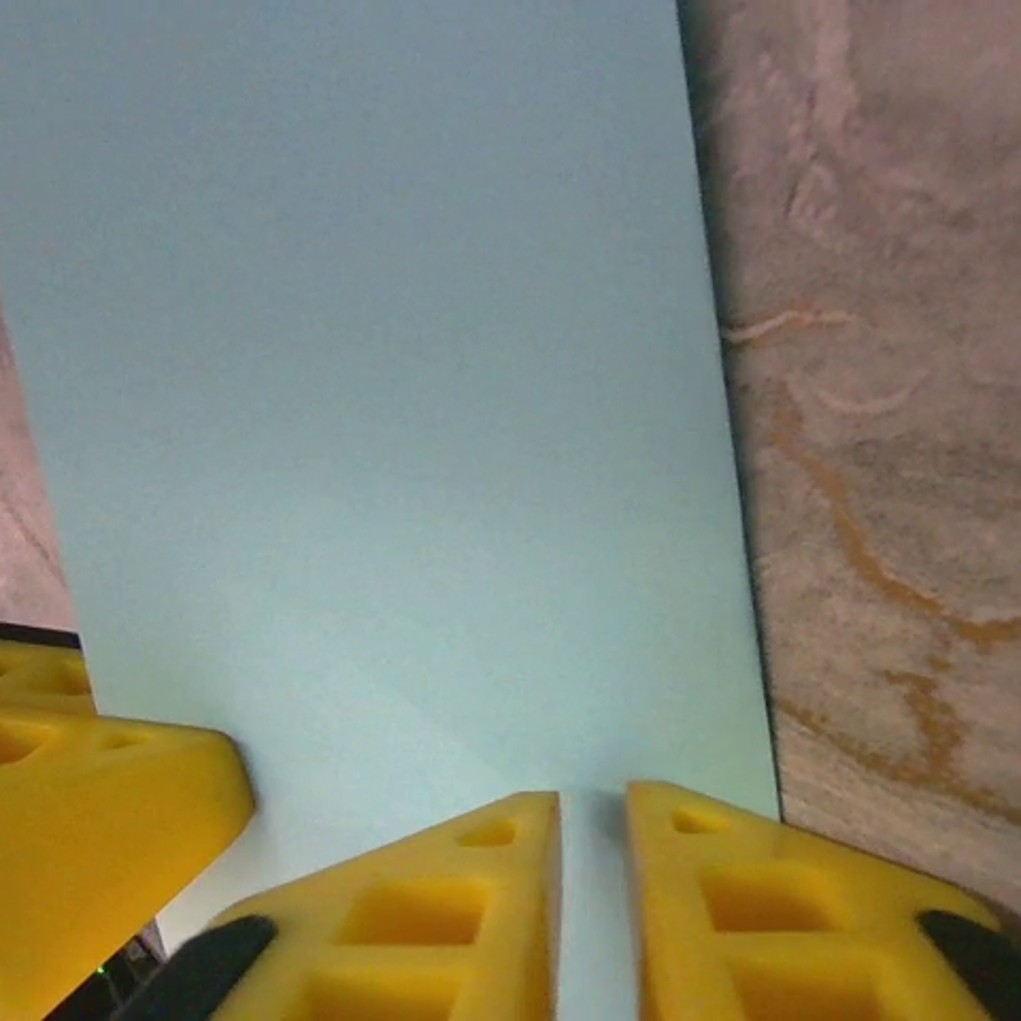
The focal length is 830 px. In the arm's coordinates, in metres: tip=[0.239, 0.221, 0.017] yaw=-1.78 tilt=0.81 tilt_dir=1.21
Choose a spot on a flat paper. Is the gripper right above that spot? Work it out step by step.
Flat paper: pixel (371, 383)
Where the gripper would land: (597, 825)
Gap right in the picture ≈ -0.028 m
Gap up in the picture ≈ 0.047 m
Picture right, in the arm's axes = (cos(yaw), sin(yaw)) = (cos(-1.78), sin(-1.78)) = (-0.208, -0.978)
Picture up, in the arm's axes = (-sin(yaw), cos(yaw)) = (0.978, -0.208)
Move = gap right × picture right + gap up × picture up = -0.028 × (-0.208, -0.978) + 0.047 × (0.978, -0.208) = (0.052, 0.018) m
Goal = tip + move = (0.239, 0.221) + (0.052, 0.018) = (0.291, 0.239) m
Distance to move = √(0.052² + 0.018²) = 0.055 m
Lined up (within 0.02 m)? 0.055 ≥ 0.02, so no
